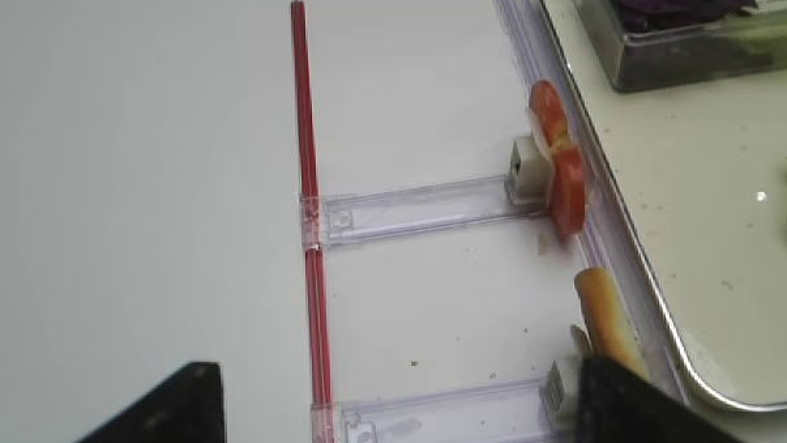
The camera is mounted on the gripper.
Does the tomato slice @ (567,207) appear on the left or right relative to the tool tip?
Right
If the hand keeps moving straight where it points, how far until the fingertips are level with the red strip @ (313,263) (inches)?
About 10.2 inches
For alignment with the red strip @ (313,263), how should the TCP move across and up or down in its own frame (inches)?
1.9 inches to the left, 3.0 inches down
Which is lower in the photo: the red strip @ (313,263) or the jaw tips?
The jaw tips
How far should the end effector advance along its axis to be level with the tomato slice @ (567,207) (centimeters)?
About 22.7 centimeters
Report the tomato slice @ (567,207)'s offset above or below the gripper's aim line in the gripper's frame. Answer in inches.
1.2 inches down
